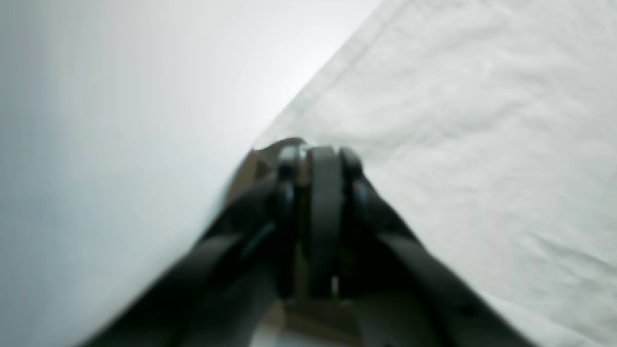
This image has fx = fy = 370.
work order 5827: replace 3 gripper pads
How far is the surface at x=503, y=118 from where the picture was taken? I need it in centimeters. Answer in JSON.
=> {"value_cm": 24.1}
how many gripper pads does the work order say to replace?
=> it says to replace 3 gripper pads.
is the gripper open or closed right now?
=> it looks closed, or nearly so
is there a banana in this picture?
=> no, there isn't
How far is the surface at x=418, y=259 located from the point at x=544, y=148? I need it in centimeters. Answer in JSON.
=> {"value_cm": 21.9}
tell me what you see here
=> a blurry close-up of dark gripper fingers at the edge of a pale, slightly wrinkled cloth on a light surface.
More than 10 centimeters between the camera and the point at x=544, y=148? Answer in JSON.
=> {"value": true}
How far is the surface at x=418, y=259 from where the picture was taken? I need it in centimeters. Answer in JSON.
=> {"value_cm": 7.4}
